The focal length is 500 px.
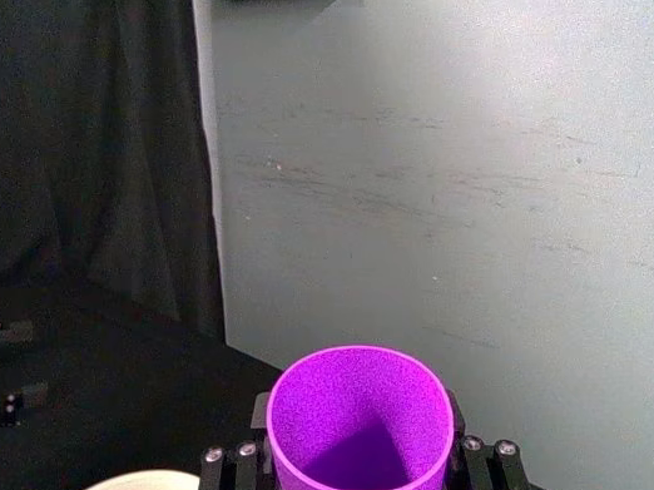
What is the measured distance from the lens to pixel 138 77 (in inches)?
34.04

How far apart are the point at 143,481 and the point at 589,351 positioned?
0.586 m

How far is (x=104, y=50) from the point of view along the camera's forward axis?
2.698 ft

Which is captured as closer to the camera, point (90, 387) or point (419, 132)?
point (90, 387)

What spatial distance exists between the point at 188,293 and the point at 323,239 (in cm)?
33.0

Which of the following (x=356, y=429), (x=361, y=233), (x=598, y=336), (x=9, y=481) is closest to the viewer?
(x=356, y=429)

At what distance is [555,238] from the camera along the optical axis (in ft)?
2.160

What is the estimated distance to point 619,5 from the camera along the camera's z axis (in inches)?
21.69

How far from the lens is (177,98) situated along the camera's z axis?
2.958 ft

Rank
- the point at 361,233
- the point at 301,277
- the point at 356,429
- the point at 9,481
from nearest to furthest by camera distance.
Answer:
the point at 356,429
the point at 9,481
the point at 361,233
the point at 301,277

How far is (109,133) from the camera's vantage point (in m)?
0.866

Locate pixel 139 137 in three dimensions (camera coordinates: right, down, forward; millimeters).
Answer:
(-344, -198, 894)

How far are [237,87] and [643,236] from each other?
0.698 meters

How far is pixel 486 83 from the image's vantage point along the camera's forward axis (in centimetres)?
65.7

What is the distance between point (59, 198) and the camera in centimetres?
84.4

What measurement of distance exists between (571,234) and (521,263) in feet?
0.257

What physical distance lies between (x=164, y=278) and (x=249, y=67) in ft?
1.487

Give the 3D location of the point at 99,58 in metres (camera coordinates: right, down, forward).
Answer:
(-0.388, -0.319, 0.821)

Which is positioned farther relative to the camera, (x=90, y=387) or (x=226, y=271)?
(x=226, y=271)

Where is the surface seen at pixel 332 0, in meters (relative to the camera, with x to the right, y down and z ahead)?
(0.009, -0.383, 0.758)

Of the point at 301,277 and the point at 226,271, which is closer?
the point at 301,277

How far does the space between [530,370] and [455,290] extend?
15.7 centimetres

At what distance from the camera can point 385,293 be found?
2.762 feet
